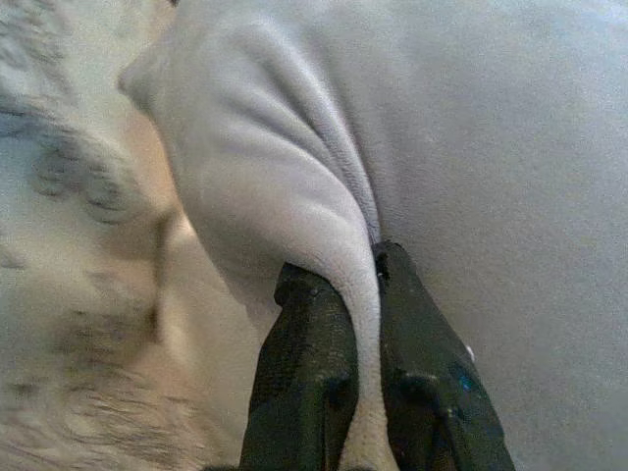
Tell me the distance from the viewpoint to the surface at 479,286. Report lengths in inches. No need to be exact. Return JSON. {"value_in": 4}
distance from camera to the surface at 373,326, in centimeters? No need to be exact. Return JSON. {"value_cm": 7}
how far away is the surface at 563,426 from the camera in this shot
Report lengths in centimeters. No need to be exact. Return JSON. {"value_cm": 8}
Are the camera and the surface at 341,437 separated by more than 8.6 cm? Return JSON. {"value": false}
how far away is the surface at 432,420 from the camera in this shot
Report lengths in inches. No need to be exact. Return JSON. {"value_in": 2}
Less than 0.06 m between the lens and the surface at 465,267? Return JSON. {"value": false}
